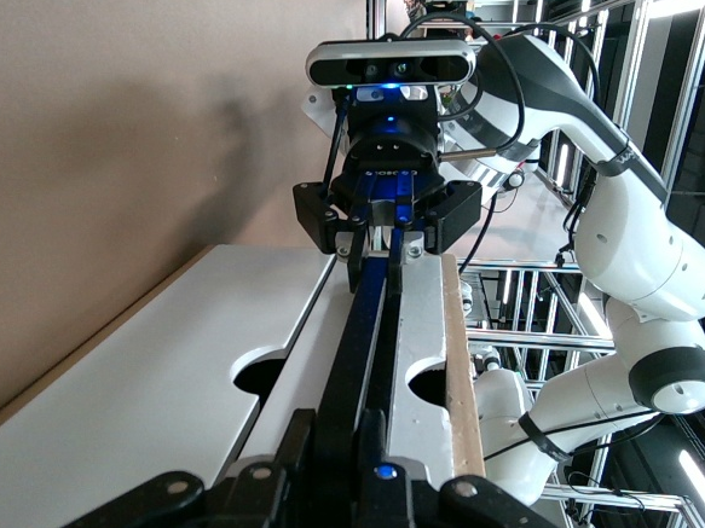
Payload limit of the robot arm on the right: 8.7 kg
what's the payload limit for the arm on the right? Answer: 8.7 kg
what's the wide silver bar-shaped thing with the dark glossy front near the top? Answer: It's a camera mounted above the gripper.
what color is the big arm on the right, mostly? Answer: Mostly white
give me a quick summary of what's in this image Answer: A wrist camera view down a black gripper shows another robot arm with a camera and black gripper, next to white panels with cutouts and a metal frame with lights.
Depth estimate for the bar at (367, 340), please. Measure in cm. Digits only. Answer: 19.0
